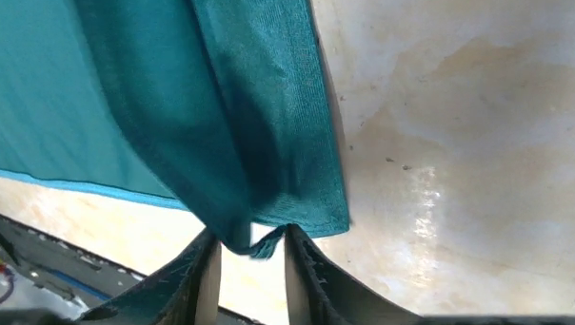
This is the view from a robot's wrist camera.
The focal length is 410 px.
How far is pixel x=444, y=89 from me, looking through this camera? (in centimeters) 10.9 cm.
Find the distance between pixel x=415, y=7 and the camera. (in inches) 3.9 in.
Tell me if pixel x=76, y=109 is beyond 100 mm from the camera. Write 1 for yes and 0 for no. 1
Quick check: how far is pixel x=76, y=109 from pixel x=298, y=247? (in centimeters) 14.5 cm.
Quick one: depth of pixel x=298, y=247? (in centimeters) 11.3 cm.
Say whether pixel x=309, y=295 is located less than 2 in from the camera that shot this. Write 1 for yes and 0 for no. 0
